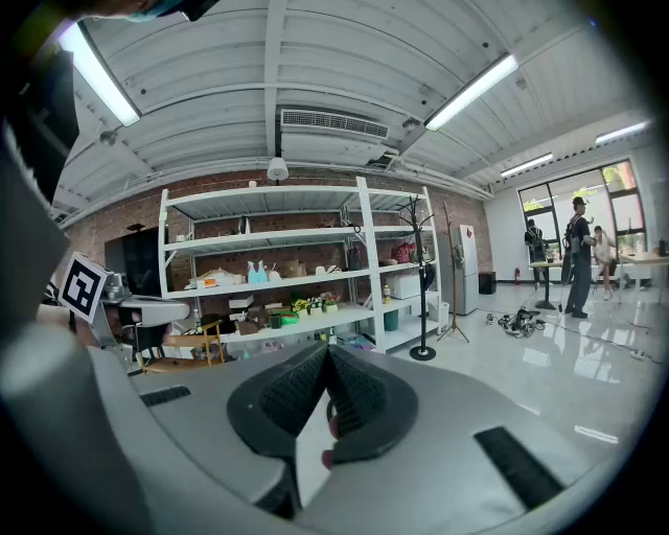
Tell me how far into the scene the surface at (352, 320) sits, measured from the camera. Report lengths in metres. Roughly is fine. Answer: Roughly 1.45 metres.
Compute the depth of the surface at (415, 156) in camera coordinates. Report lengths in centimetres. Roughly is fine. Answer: Roughly 228 centimetres.
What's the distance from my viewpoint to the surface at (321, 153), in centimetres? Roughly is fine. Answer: Roughly 175 centimetres.
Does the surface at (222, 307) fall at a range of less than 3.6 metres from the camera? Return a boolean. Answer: True
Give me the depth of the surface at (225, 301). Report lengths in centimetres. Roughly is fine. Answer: Roughly 167 centimetres.
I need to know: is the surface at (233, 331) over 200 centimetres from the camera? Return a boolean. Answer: False
